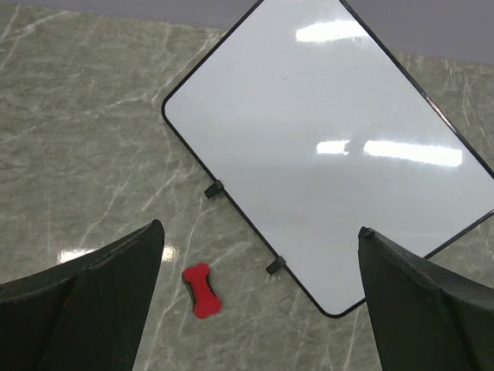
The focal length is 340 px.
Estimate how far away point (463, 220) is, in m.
0.44
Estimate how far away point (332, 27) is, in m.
0.44
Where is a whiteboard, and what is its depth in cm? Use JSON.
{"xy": [322, 139], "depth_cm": 45.9}
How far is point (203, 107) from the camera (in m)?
0.50
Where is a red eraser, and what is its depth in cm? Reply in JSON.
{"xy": [207, 305], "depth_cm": 46.4}
